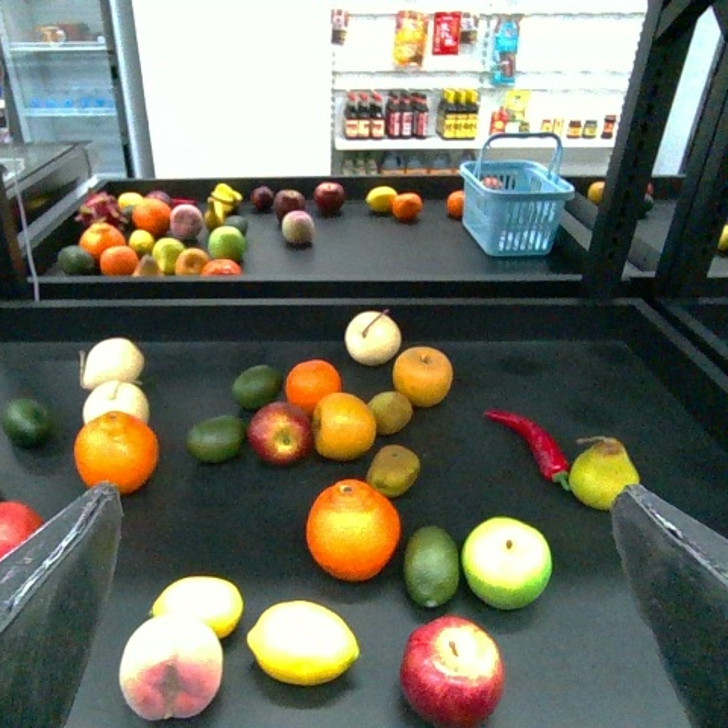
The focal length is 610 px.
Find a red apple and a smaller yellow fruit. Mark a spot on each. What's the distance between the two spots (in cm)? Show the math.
Red apple: at (451, 669), depth ≈ 46.9 cm
Smaller yellow fruit: at (199, 604), depth ≈ 54.5 cm
Gap in the image plane ≈ 21.2 cm
Depth gap = 54.5 - 46.9 = 7.6 cm
Distance = sqrt(gap in the image plane^2 + depth gap^2) = sqrt(21.2^2 + 7.6^2) = 22.5 cm
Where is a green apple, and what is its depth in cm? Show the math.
Pixel: (505, 561)
Opposite edges: (481, 600), (530, 526)
Apparent span = sqrt((530 - 481)^2 + (600 - 526)^2) = 89 px
Physical span ≈ 8.6 cm
Distance = focal length * physical span / apparent span = 610 * 8.6 / 89 = 58.9 cm
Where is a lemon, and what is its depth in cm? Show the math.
Pixel: (302, 642)
Opposite edges: (267, 609), (335, 677)
Apparent span = sqrt((335 - 267)^2 + (677 - 609)^2) = 96 px
Physical span ≈ 8.1 cm
Distance = focal length * physical span / apparent span = 610 * 8.1 / 96 = 51.5 cm
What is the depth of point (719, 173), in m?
0.955
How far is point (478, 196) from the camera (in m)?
1.494
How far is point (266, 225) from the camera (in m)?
1.681
